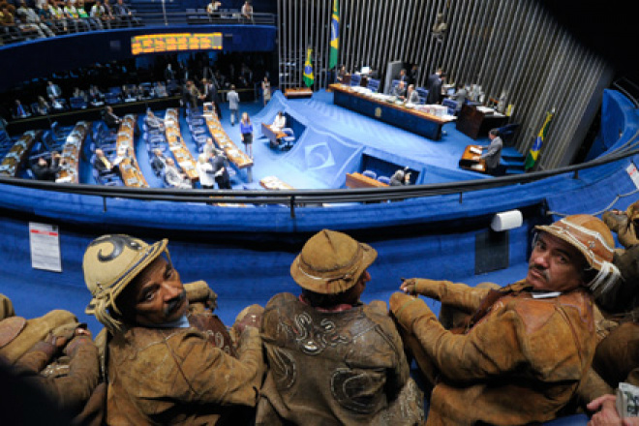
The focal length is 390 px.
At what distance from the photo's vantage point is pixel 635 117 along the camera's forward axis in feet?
21.1

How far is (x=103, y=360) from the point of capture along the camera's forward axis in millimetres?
1961

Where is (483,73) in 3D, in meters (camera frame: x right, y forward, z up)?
(5.00, 11.88, 4.26)

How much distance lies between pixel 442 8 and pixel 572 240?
13.7m

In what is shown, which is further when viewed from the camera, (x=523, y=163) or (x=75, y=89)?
(x=75, y=89)

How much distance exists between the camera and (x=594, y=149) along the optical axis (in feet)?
27.1

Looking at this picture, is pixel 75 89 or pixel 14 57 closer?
pixel 14 57

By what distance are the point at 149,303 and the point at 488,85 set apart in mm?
12364

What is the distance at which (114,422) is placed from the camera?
1719 millimetres

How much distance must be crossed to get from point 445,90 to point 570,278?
1236 centimetres

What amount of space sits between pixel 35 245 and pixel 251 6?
1585 cm

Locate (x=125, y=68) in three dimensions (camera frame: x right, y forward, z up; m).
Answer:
(-7.92, 15.89, 5.90)

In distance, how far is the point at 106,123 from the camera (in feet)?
42.5

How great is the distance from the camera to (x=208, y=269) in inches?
128

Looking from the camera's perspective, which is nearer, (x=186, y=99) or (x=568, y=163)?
(x=568, y=163)

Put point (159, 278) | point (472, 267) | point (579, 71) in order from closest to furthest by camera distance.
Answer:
1. point (159, 278)
2. point (472, 267)
3. point (579, 71)

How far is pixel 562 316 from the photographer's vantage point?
1.53 meters

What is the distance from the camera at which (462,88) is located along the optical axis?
12.2 m

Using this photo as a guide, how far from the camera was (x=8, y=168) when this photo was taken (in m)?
8.61

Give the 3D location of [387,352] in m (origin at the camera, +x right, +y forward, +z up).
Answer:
(0.29, 1.66, -0.60)

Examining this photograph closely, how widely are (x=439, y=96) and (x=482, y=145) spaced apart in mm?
2872

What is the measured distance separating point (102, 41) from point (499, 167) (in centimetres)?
1313

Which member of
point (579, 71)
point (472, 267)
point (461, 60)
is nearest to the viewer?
point (472, 267)
